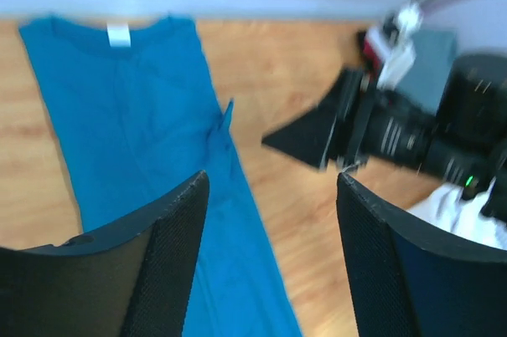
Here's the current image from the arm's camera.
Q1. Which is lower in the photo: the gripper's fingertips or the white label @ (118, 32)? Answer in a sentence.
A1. In the photo, the gripper's fingertips appear lower than the white label @ (118, 32).

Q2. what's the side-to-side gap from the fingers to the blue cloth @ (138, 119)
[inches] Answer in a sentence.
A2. The left-right offset of the blue cloth @ (138, 119) with respect to the end effector is 7 inches to the left.

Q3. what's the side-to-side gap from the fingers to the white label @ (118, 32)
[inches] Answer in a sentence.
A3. The left-right offset of the white label @ (118, 32) with respect to the end effector is 8 inches to the left.

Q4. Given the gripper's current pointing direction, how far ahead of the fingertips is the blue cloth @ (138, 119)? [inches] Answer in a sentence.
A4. Along the gripper's pointing direction, the blue cloth @ (138, 119) lies ahead of the fingertips by 8 inches.

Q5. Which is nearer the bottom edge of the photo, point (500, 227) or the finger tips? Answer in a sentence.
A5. Point (500, 227) is closer to the bottom edge than the finger tips.

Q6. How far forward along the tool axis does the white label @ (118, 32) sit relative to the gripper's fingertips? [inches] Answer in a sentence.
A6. The fingertips would draw even with the white label @ (118, 32) after a forward move of 12 inches.

